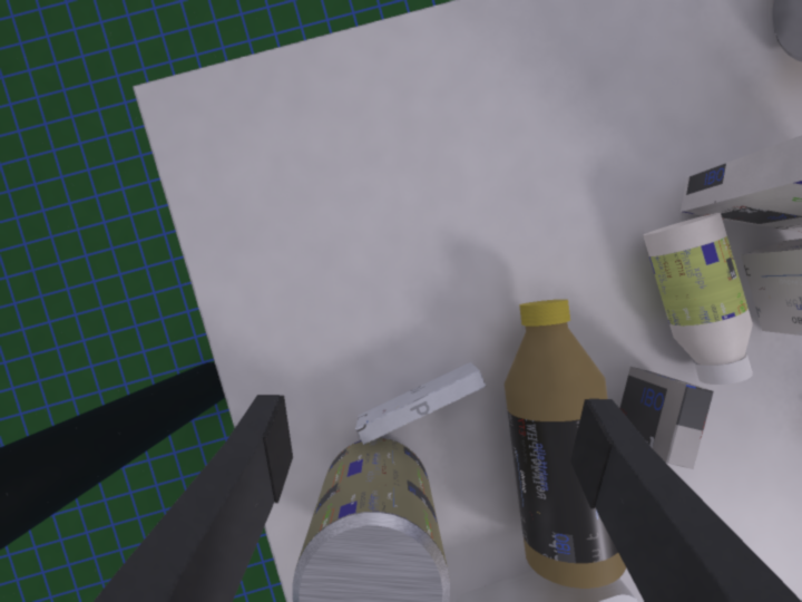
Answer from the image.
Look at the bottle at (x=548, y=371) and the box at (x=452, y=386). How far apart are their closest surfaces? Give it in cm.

1.2

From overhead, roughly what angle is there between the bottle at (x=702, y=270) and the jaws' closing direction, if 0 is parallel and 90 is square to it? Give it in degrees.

72

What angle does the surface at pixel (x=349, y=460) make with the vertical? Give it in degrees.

0

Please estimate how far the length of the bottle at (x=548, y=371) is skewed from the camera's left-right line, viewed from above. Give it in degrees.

82

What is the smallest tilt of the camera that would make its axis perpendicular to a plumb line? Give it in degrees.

88

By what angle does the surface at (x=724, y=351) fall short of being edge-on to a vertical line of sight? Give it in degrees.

58

